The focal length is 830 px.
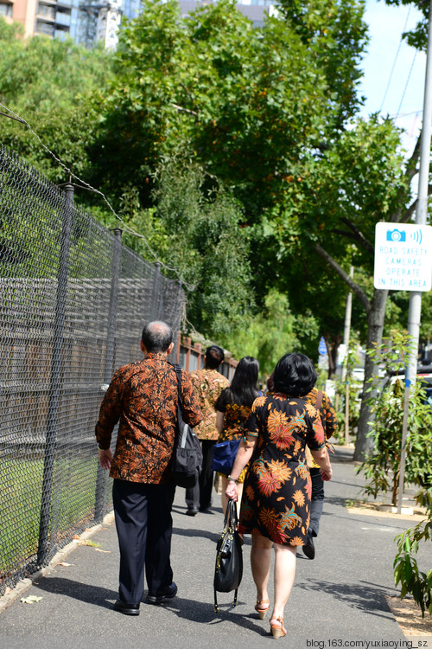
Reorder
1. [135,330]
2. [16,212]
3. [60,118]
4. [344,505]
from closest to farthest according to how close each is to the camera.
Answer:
1. [16,212]
2. [135,330]
3. [344,505]
4. [60,118]

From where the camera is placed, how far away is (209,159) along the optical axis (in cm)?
1825

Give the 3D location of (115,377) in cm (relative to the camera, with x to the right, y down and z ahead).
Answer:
(-62, 33, 505)

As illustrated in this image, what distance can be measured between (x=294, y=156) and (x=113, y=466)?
43.7 feet

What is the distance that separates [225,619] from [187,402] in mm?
1305

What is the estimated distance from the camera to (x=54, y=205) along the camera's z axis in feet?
17.6

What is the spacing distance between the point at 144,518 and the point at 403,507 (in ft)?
20.6

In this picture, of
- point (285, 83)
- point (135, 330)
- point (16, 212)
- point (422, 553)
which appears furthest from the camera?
point (285, 83)

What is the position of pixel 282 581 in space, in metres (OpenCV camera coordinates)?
(0.38, 1.44, 4.66)

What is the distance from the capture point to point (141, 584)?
4.89 metres

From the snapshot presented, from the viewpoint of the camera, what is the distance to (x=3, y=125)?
2467 cm

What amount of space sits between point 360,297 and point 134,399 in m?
13.1

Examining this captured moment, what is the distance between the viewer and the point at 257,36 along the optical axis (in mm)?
19500

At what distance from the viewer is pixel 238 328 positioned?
1780cm

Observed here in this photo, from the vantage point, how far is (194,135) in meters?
18.4

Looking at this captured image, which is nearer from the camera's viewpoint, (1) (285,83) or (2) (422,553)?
(2) (422,553)

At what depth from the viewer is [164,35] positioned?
1992 centimetres

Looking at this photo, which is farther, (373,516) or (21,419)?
(373,516)

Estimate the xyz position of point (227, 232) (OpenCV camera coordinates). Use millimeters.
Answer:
(237, -1869, 16781)

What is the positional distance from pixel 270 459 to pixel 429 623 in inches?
61.4

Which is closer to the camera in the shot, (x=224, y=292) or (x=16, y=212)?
(x=16, y=212)

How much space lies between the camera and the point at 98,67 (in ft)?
107

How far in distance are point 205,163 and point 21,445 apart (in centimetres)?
1401
